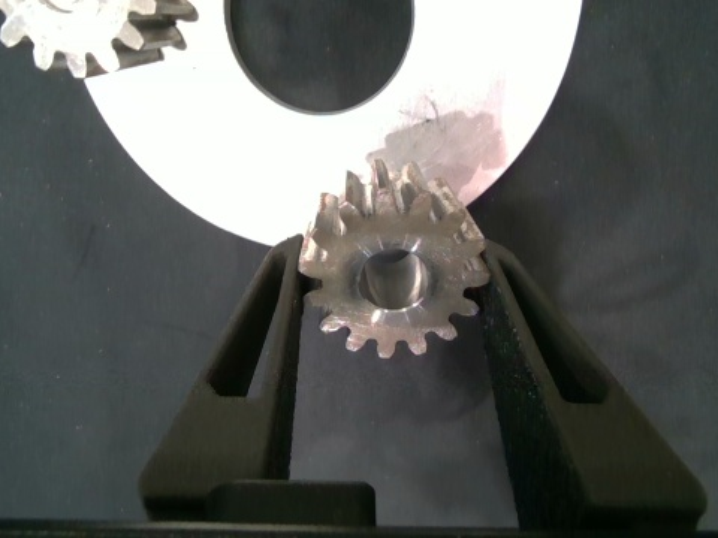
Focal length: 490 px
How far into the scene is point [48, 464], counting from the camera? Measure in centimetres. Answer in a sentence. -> The estimated depth of point [48, 464] from the camera is 21.3 centimetres.
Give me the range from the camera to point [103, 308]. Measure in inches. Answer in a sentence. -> The depth of point [103, 308] is 6.9 inches.
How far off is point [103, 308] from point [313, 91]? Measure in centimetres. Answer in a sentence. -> As the crow flies, point [313, 91] to point [103, 308] is 11.0 centimetres.
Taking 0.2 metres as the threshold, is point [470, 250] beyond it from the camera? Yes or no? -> No
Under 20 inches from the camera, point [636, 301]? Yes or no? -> Yes
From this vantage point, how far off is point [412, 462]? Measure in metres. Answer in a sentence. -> Measured from the camera, point [412, 462] is 0.215 metres away.
